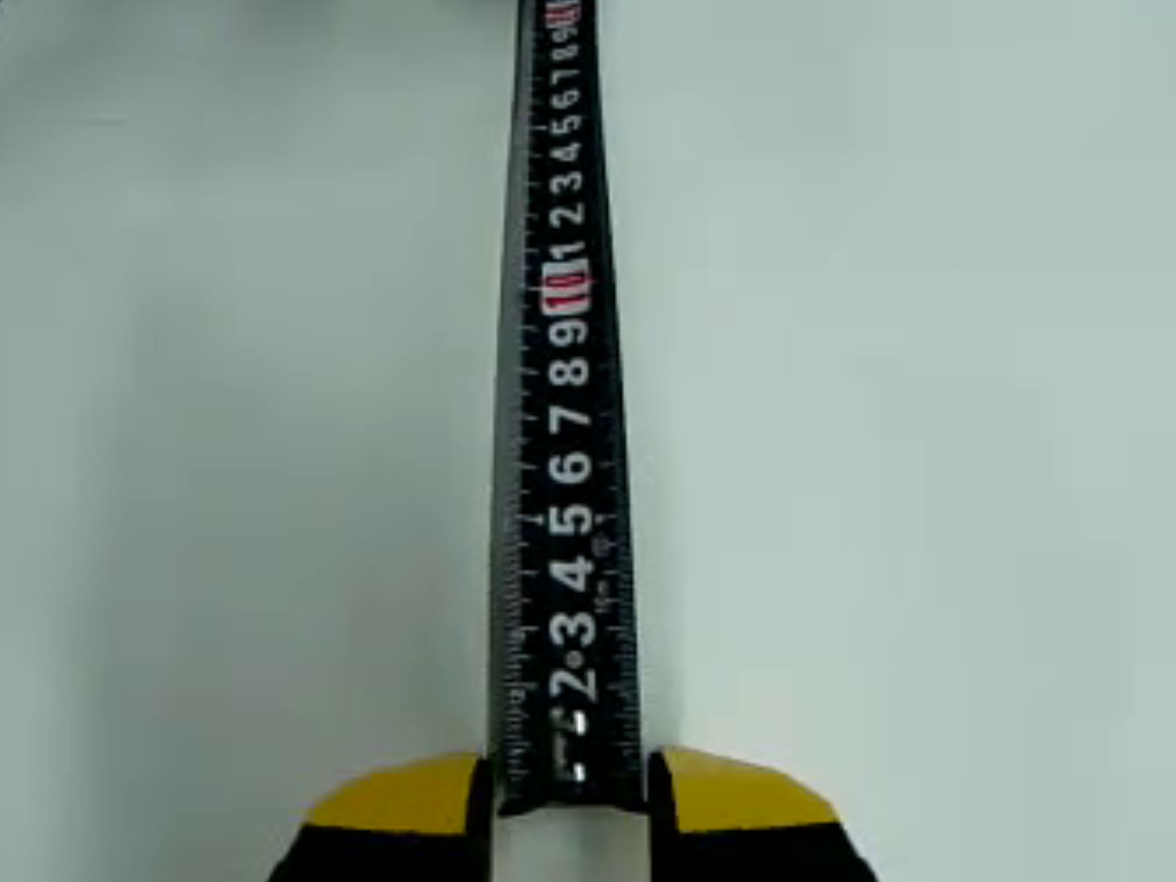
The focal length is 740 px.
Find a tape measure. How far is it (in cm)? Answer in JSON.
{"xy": [561, 670], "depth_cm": 11.6}
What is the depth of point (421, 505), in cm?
14.7
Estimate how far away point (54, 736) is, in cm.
12.1
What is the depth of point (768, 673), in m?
0.136
